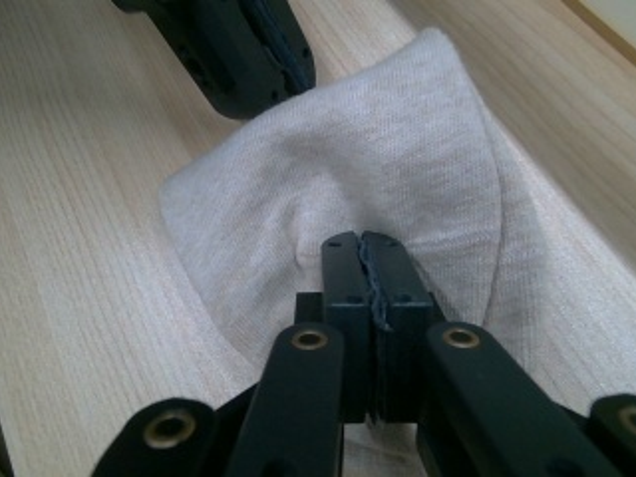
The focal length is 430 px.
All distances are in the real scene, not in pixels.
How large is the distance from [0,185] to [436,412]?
0.158 meters

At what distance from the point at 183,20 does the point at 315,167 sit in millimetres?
47

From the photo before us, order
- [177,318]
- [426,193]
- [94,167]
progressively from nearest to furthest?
[426,193], [177,318], [94,167]

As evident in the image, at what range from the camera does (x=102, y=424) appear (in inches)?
4.63

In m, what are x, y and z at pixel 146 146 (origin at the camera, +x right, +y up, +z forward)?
(-0.057, 0.031, 0.144)

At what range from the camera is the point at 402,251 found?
0.082 metres

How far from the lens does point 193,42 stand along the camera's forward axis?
0.343 feet

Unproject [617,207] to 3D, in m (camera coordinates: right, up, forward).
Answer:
(0.082, 0.008, 0.116)

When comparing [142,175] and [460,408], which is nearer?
[460,408]

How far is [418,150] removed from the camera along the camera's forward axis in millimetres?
85

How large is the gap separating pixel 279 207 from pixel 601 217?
8.7 cm

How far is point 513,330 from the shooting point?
10.0 cm

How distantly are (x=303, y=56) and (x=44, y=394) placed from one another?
12.1 cm

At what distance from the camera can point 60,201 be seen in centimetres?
14.2

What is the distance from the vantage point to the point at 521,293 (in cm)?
9.7

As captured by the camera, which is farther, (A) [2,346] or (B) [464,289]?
(A) [2,346]

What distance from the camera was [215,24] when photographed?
10.2cm

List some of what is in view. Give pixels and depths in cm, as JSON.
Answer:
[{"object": "cloth", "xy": [360, 169], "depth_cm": 8.9}]
